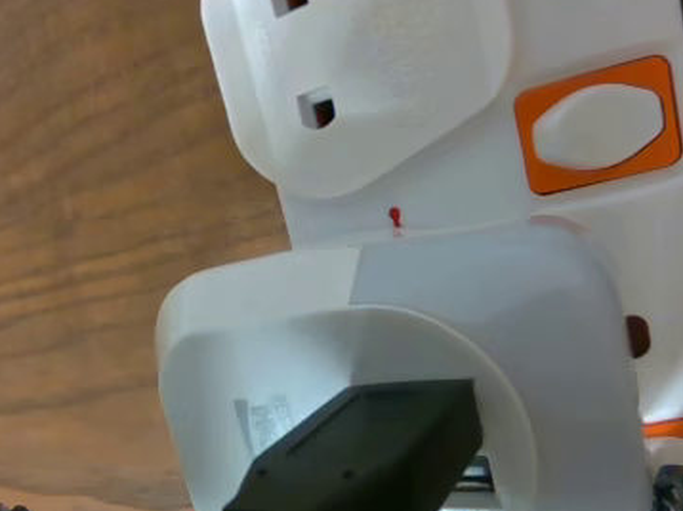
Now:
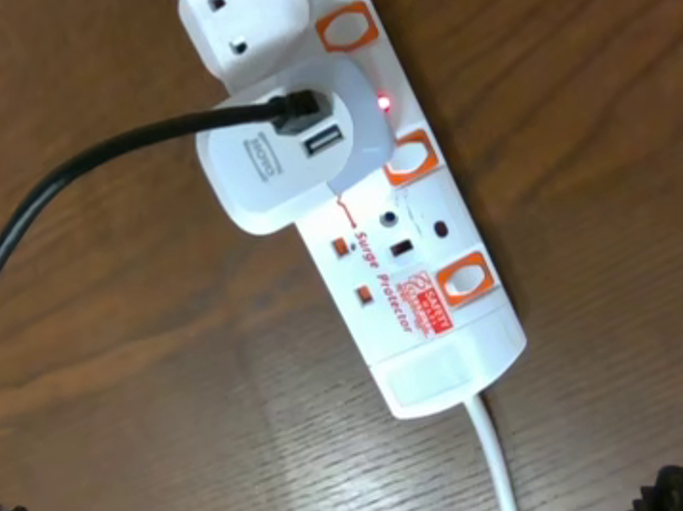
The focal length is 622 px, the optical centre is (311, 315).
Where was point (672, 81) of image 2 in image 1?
out of view
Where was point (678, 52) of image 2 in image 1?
out of view
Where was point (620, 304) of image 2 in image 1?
out of view
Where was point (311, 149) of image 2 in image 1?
hidden
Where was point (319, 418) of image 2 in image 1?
out of view
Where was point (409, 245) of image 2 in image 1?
out of view
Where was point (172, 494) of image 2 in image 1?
out of view
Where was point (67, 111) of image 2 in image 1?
[45, 125]
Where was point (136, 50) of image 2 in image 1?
[162, 44]
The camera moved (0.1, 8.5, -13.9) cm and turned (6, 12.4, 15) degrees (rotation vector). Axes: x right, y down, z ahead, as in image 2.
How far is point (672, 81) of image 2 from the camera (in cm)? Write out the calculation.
Match in image 1: out of view, so can't triangulate
Depth ≈ 24.2 cm
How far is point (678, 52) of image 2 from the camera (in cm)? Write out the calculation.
Match in image 1: out of view, so can't triangulate
Depth ≈ 24.0 cm
